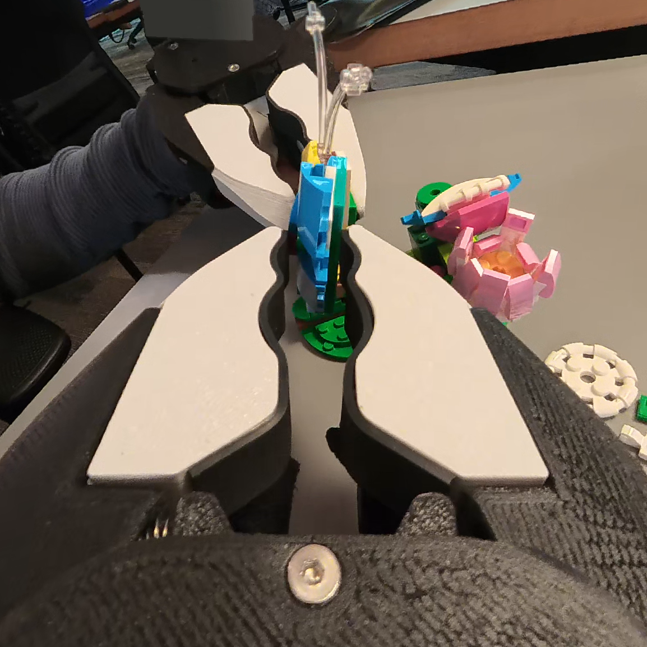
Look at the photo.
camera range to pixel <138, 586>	5.3 centimeters.
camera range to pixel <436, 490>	6.8 centimeters.
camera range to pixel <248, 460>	7.2 centimeters.
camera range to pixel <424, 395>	7.9 centimeters.
